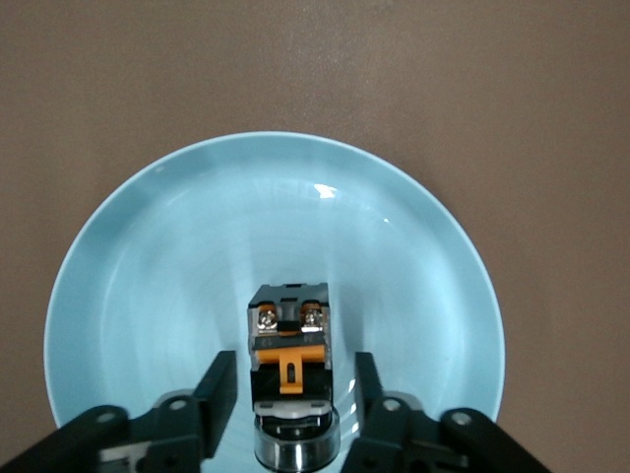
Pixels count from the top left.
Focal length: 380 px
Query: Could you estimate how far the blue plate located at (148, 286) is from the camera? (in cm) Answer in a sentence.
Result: From the viewpoint of this photo, the blue plate located at (148, 286) is 16.6 centimeters away.
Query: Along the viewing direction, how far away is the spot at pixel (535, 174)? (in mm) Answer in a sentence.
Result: From the viewpoint of this photo, the spot at pixel (535, 174) is 163 millimeters away.
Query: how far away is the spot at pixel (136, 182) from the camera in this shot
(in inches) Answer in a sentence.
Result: From the viewpoint of this photo, the spot at pixel (136, 182) is 5.7 inches away.
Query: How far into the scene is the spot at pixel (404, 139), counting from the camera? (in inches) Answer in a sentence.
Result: The spot at pixel (404, 139) appears at a camera distance of 6.4 inches.
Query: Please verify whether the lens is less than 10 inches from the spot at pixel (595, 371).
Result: yes
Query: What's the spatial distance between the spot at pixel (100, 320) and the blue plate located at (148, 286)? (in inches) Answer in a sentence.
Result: The actual distance between the spot at pixel (100, 320) and the blue plate located at (148, 286) is close to 1.0 inches.
